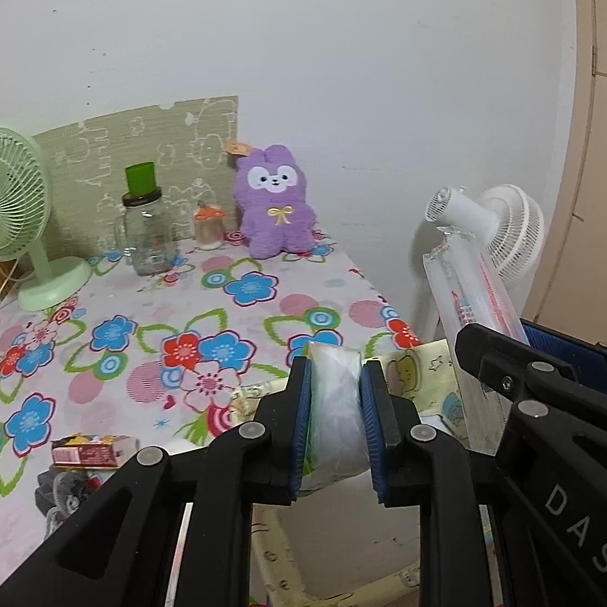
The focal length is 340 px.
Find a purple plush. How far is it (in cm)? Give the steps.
Position in the image: (279, 219)
Endpoints: (241, 209), (304, 195)
Apparent size = √((304 - 241)² + (209 - 195)²) = 65 px
Real size ≈ 11.8 cm
Depth = focal length × real size / apparent size = 340 × 11.8 / 65 = 61.7 cm
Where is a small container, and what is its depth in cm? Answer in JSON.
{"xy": [144, 231], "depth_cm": 48.0}
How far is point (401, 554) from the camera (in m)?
0.182
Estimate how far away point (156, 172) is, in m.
0.566
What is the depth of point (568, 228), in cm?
95.1
